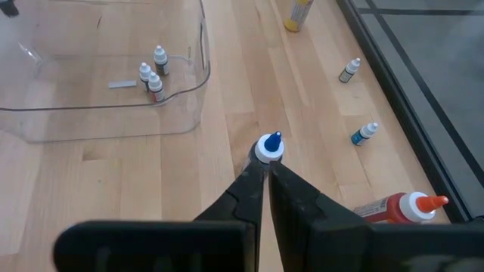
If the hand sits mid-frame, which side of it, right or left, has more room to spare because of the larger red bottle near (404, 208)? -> Left.
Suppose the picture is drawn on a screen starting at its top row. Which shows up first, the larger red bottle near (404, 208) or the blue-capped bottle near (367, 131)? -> The blue-capped bottle.
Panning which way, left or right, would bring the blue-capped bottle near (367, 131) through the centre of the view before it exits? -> Right.
